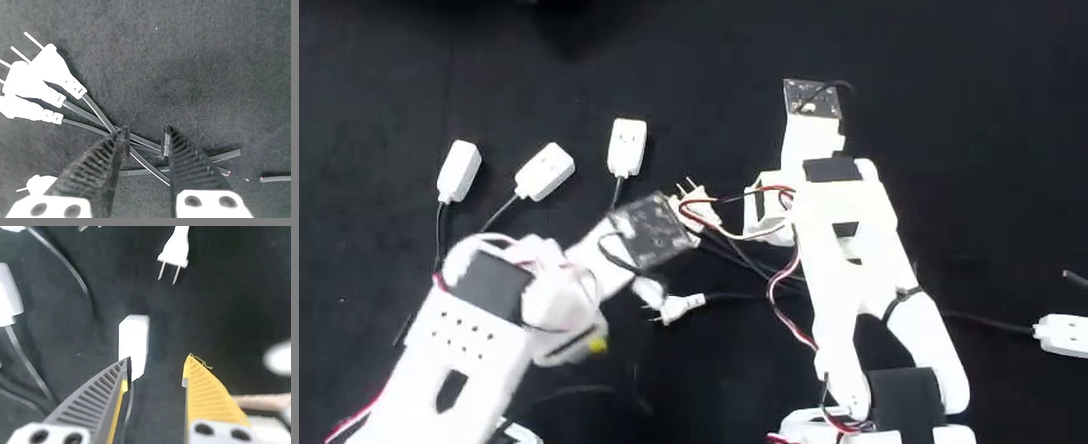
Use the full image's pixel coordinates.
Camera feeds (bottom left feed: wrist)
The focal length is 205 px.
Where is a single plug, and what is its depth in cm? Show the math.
Pixel: (174, 253)
Edges: (160, 254), (187, 255)
Span in the image = sqrt((187 - 160)^2 + (255 - 254)^2) = 27 px
Physical span ≈ 2.4 cm
Distance from the camera = focal length * physical span / span in the image = 205 * 2.4 / 27 = 18.2 cm
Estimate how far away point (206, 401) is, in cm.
9.4
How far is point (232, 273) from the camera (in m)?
0.179
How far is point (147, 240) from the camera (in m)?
0.183
